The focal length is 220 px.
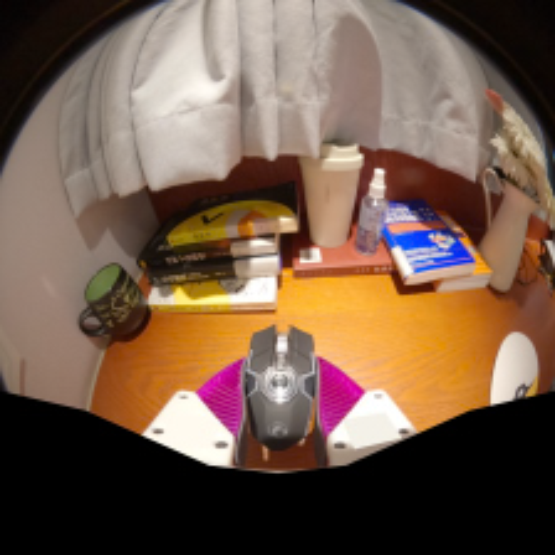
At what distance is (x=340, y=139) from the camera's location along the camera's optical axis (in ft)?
0.853

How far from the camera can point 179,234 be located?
12.29 inches

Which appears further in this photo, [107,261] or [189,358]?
[107,261]

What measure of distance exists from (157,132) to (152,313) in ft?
0.929

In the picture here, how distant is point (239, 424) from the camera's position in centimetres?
7.6

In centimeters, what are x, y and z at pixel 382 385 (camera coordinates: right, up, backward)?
(12.0, -12.4, -20.5)

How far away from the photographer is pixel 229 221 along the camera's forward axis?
0.309 m

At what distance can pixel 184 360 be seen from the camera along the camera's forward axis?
0.837 ft

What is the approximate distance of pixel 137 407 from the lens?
201 mm

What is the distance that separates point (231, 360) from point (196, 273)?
0.136 meters

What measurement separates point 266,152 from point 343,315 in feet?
0.729

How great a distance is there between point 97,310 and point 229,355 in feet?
0.665

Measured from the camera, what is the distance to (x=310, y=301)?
30.6cm

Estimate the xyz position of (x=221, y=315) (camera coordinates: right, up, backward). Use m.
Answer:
(-0.081, -0.056, -0.303)

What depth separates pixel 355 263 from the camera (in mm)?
316

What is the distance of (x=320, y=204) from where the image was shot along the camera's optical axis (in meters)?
0.295

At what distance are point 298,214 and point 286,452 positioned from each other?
0.999 ft

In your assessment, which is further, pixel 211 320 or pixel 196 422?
pixel 211 320

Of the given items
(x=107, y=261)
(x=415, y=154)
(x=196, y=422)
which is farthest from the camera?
(x=107, y=261)

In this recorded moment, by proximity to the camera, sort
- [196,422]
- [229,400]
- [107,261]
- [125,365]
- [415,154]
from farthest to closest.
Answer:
[107,261], [415,154], [125,365], [229,400], [196,422]

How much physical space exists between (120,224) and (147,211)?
0.096 meters

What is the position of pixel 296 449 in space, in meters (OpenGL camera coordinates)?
(0.019, -0.177, -0.168)

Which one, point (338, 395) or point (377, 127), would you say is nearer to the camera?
point (338, 395)
